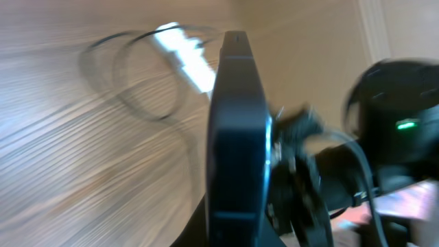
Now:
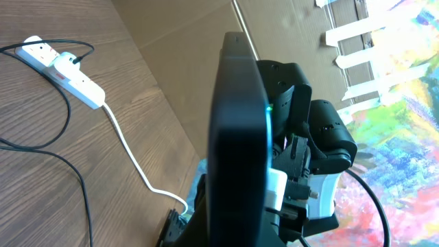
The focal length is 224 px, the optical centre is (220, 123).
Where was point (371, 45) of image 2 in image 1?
out of view
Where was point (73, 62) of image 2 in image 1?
[196, 47]
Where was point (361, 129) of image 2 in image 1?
out of view
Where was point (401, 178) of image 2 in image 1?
out of view
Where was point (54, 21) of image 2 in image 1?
[185, 11]
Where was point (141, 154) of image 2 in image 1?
hidden
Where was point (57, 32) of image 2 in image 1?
[186, 21]
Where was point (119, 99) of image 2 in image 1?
hidden
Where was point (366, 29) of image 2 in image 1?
out of view
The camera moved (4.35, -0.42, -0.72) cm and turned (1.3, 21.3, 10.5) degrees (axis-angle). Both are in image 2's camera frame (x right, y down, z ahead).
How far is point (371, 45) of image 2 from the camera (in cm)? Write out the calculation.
Same point in image 1: out of view, so can't triangulate
Depth ≈ 85.7 cm
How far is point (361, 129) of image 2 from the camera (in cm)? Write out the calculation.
Same point in image 1: out of view, so can't triangulate
Depth ≈ 100.1 cm
